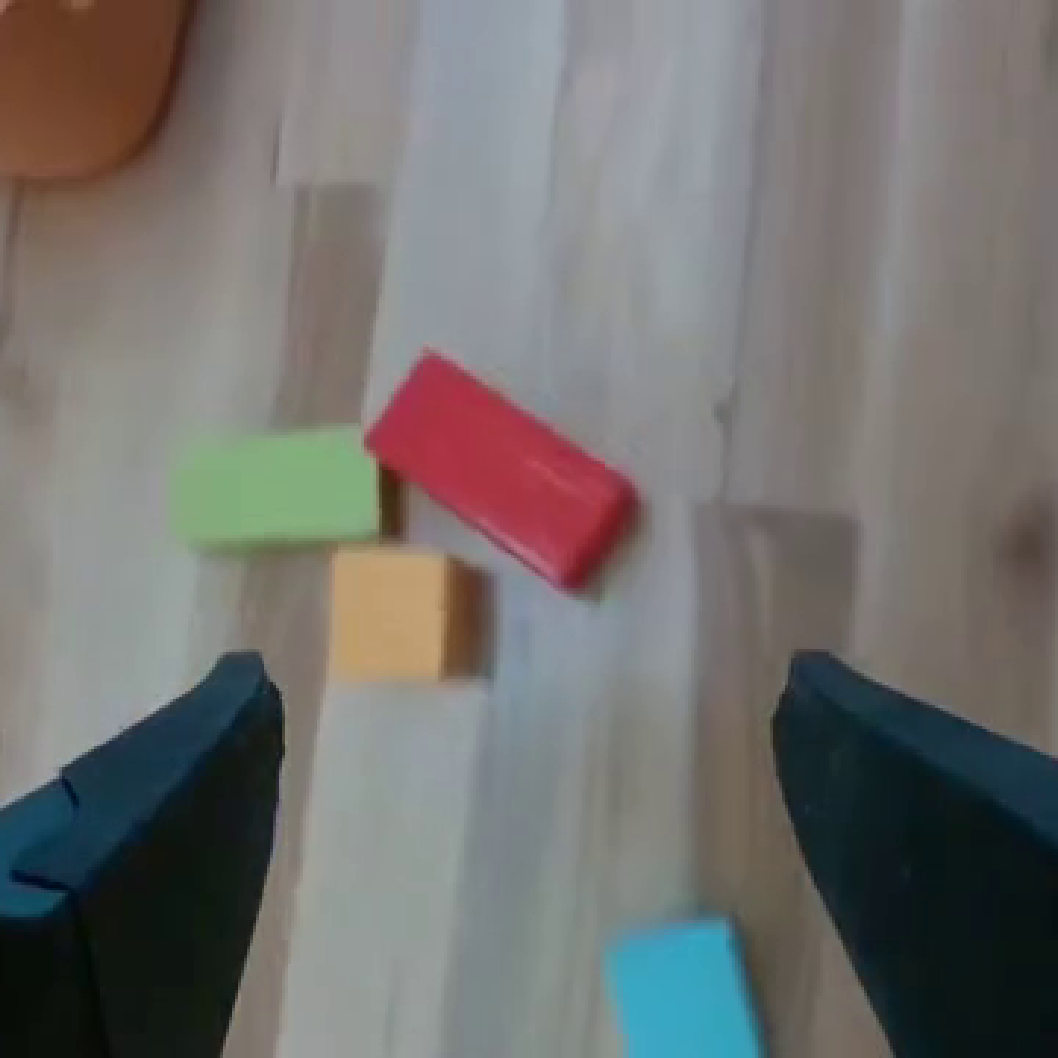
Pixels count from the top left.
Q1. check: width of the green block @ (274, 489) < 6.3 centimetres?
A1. Yes

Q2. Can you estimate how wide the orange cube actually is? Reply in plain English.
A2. The true width of the orange cube is 4.3 centimetres.

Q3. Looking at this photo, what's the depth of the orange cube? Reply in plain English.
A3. The camera depth at the orange cube is 23.8 centimetres.

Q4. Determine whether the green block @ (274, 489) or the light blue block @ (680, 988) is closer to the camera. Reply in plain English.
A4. Weighing the green block @ (274, 489) against the light blue block @ (680, 988) for camera distance, the nearer is the light blue block.

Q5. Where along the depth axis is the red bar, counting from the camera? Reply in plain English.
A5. The distance between the lens and the red bar is 22.6 centimetres.

